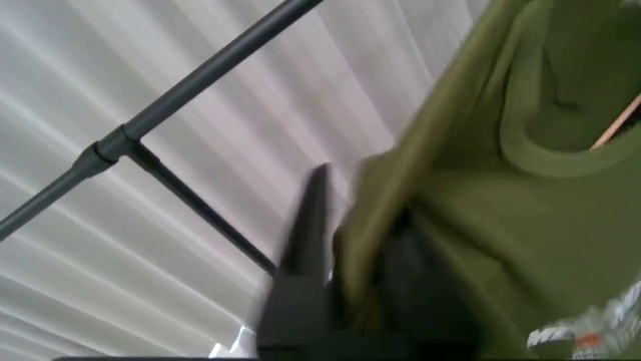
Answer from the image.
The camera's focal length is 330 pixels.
- Compute the depth of pixel (265,219) in camera coordinates.
A) 255 cm
B) 126 cm
C) 62 cm
- B)
- What's the z-distance of pixel (86,297) from the camera?
A) 121 cm
B) 237 cm
- A)
- Can you tell if pixel (194,138) is closer to the camera than pixel (151,252)?
A) Yes
B) No
- A)
- What distance is pixel (180,263) from the camera at?
A) 516 cm
B) 255 cm
C) 126 cm
- C)
- So how far away from us is pixel (63,255) in this picture?
A) 509 cm
B) 184 cm
C) 110 cm
D) 306 cm
- C)
